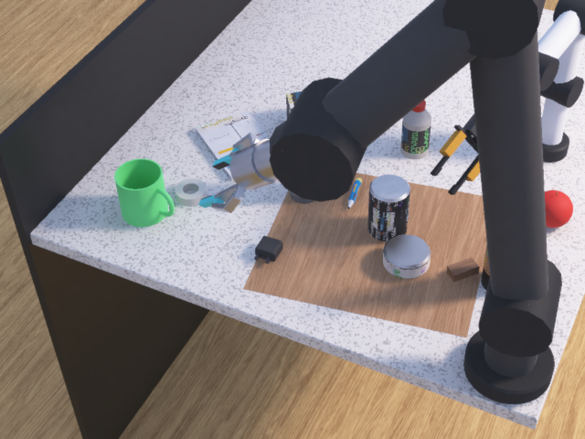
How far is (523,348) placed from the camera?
1459 millimetres

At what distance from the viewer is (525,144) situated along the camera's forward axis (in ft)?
4.053

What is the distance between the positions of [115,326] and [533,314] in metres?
1.167

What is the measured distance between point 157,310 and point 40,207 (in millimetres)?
666

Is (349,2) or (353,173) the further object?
(349,2)

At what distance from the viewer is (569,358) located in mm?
2614

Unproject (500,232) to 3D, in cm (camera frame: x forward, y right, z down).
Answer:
(134.2, 28.7, 1.8)

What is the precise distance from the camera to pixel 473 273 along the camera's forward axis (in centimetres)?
174.2

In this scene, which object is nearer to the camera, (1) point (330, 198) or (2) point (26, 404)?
(1) point (330, 198)

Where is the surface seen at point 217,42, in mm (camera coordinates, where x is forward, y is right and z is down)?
(2297, -178, -418)

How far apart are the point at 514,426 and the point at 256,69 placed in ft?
3.638

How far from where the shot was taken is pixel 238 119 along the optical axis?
2.063 meters

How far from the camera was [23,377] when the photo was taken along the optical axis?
8.589 ft

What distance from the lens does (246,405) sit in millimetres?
2533

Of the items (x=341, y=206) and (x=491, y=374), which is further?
(x=341, y=206)

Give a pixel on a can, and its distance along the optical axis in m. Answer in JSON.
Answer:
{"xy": [406, 256], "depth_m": 1.734}

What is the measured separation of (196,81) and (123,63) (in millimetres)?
247

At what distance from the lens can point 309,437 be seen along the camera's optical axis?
8.066 ft
